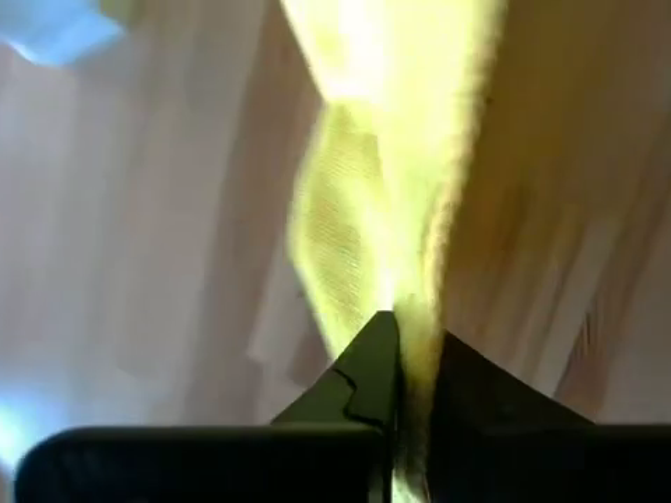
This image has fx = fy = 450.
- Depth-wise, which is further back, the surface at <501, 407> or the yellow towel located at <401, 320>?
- the yellow towel located at <401, 320>
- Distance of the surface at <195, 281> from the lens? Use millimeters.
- 237 millimeters
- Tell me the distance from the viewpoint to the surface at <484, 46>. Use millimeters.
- 162 millimeters
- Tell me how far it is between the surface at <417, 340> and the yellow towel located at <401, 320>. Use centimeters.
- 1.0 centimeters
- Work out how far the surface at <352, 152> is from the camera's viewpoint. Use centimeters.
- 18.5 centimeters
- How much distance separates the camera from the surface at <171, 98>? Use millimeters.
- 244 millimeters
